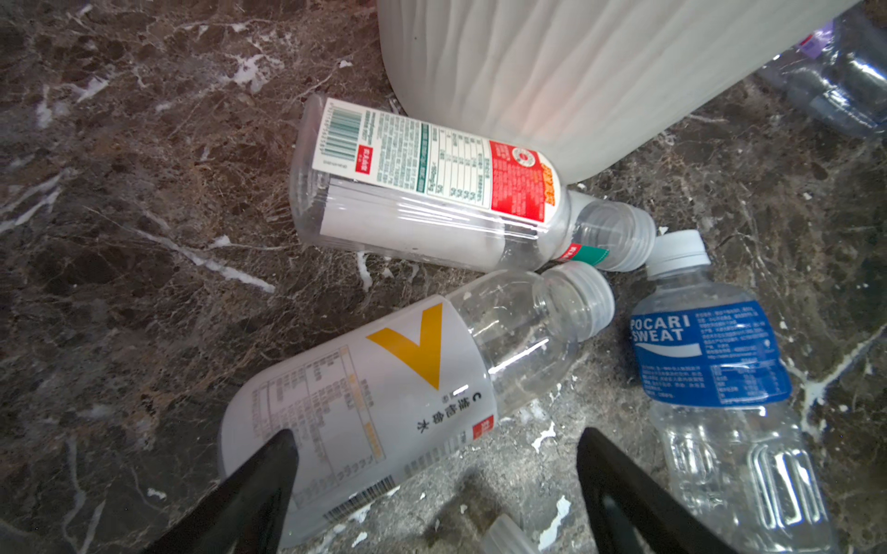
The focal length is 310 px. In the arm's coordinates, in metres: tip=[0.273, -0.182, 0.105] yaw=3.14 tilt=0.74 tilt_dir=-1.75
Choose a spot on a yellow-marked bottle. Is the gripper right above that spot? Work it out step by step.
Yellow-marked bottle: pixel (408, 387)
Where the gripper would land: (421, 427)
Gap right in the image ≈ -0.006 m
Gap up in the image ≈ 0.014 m
Image right, in the arm's axes = (cos(yaw), sin(yaw)) = (cos(3.14), sin(3.14)) = (-1.000, 0.002)
Image up, in the arm's axes = (-sin(yaw), cos(yaw)) = (-0.002, -1.000)
Move = gap right × image right + gap up × image up = -0.006 × (-1.000, 0.002) + 0.014 × (-0.002, -1.000) = (0.006, -0.014) m
Target = tip + move = (0.273, -0.182) + (0.006, -0.014) = (0.279, -0.196) m
Length of the move = √(0.006² + (-0.014)²) = 0.015 m
Lined up (within 0.02 m)? 0.015 < 0.02, so yes
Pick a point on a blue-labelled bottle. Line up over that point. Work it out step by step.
Blue-labelled bottle: pixel (703, 339)
Where the gripper would land: (421, 427)
Gap right in the image ≈ 0.146 m
Gap up in the image ≈ 0.031 m
Image right, in the arm's axes = (cos(yaw), sin(yaw)) = (cos(3.14), sin(3.14)) = (-1.000, 0.002)
Image up, in the arm's axes = (-sin(yaw), cos(yaw)) = (-0.002, -1.000)
Move = gap right × image right + gap up × image up = 0.146 × (-1.000, 0.002) + 0.031 × (-0.002, -1.000) = (-0.146, -0.031) m
Target = tip + move = (0.273, -0.182) + (-0.146, -0.031) = (0.127, -0.213) m
Length of the move = √((-0.146)² + (-0.031)²) = 0.149 m
Lined up to begin with (within 0.02 m)? 0.149 ≥ 0.02, so no
